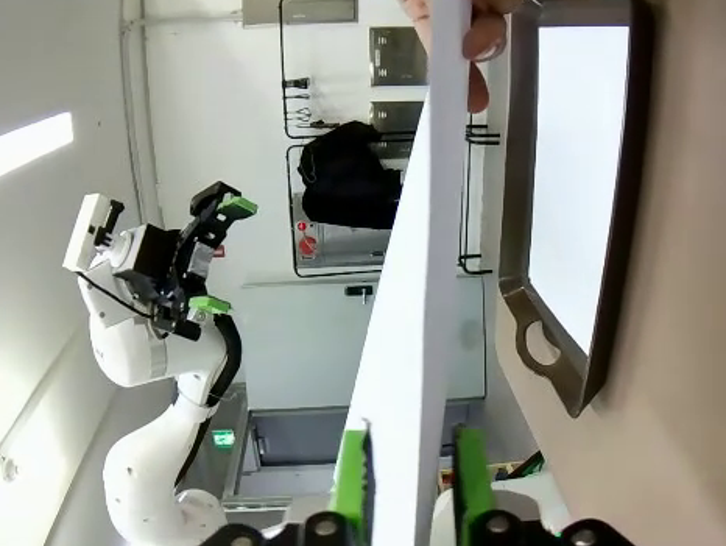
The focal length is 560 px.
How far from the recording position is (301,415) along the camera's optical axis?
5228 millimetres

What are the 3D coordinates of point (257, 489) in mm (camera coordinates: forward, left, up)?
(4903, 1000, -1985)

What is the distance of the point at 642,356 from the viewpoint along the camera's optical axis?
404mm

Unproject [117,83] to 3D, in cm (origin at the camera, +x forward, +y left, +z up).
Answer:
(374.1, 183.0, 140.1)

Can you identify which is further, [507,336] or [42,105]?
[42,105]

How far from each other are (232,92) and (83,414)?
254.3cm

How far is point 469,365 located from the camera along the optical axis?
482.3 centimetres

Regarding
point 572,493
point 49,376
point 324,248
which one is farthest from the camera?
point 324,248

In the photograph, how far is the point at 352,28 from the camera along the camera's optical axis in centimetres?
388.6

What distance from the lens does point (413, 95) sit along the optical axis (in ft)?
13.29

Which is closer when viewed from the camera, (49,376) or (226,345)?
(226,345)

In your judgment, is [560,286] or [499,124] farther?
[499,124]

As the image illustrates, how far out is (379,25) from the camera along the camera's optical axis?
387.4cm

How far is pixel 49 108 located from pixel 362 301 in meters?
2.89

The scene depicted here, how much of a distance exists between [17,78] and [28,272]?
1035mm

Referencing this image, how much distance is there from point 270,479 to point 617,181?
5.25 metres

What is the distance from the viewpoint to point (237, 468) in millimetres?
4916

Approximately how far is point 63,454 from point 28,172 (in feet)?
5.00

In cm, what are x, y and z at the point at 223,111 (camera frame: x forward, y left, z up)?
(414.9, 108.7, 124.4)

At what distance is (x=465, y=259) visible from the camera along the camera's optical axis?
4553 mm

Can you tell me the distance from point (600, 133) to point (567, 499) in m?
0.40

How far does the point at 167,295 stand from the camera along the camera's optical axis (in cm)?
54.3

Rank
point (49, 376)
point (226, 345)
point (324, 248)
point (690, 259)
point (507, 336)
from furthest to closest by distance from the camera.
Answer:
1. point (324, 248)
2. point (49, 376)
3. point (507, 336)
4. point (226, 345)
5. point (690, 259)
